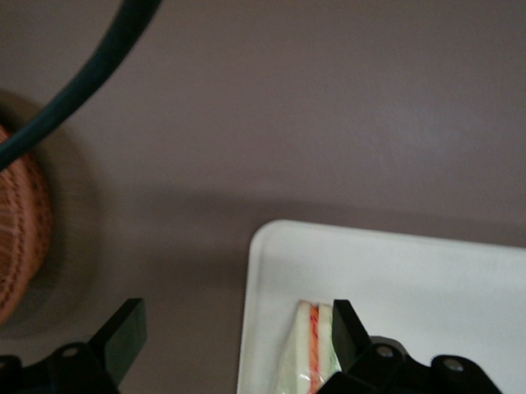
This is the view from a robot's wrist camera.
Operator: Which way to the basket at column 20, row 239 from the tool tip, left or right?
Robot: Left
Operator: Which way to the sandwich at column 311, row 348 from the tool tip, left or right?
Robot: Right
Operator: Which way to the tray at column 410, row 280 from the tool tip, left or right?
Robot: Right
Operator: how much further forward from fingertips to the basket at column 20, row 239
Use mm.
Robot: 143 millimetres
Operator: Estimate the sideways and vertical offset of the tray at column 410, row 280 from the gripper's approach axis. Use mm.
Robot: Right by 154 millimetres and down by 48 millimetres
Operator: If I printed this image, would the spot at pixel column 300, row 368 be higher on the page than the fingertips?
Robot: No
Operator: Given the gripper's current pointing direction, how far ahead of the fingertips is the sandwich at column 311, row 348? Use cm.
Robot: 11.7 centimetres
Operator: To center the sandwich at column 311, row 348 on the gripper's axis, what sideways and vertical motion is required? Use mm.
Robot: Right by 56 millimetres and down by 106 millimetres
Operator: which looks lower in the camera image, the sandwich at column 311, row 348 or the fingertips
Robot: The sandwich at column 311, row 348
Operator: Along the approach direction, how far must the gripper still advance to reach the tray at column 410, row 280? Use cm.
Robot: 13.7 centimetres
